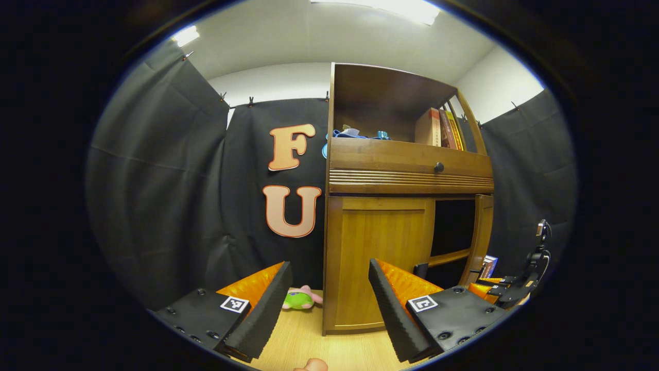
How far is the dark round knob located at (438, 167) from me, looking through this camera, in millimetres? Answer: 354 millimetres
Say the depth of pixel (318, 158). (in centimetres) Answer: 87.2 centimetres
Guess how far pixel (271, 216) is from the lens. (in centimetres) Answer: 84.8 centimetres
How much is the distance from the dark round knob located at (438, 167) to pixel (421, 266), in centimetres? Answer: 29.5 centimetres
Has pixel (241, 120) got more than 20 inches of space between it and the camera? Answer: yes
